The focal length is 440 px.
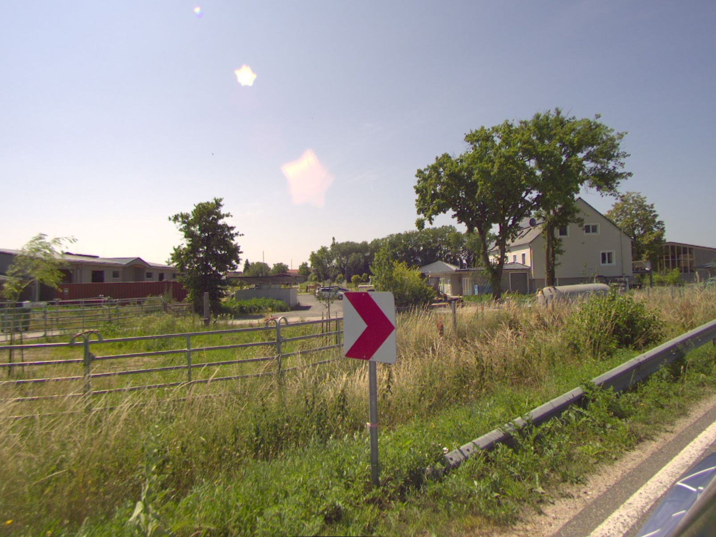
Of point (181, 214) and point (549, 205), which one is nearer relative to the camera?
point (181, 214)

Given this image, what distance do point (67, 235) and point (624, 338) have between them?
14.8 m

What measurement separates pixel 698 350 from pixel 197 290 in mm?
32959

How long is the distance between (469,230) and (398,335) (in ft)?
108

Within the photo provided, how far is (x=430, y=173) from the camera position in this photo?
40789 millimetres

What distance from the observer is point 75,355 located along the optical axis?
15.9 metres

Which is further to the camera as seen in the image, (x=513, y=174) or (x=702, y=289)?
(x=513, y=174)

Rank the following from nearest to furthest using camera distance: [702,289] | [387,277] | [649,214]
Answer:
[702,289], [387,277], [649,214]

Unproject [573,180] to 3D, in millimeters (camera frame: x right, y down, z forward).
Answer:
(16078, -6362, 34107)

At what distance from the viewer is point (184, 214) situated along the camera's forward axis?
32639 mm

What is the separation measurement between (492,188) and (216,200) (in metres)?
21.3

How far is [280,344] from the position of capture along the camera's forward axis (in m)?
17.0

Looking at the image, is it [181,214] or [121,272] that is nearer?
[181,214]

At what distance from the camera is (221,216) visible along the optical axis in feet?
115

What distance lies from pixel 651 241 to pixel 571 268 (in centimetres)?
2955

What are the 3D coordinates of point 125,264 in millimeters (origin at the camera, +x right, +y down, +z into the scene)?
(-33811, -517, 62610)

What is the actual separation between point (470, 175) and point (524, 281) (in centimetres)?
1773

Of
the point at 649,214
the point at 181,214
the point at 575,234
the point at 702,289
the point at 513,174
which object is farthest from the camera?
the point at 649,214

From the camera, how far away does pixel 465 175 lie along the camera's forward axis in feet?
126

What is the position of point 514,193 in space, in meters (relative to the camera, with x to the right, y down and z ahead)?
(12.88, -5.98, 37.53)

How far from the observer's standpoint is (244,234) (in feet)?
112

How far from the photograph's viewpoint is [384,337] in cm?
1003

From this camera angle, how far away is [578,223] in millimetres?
50406
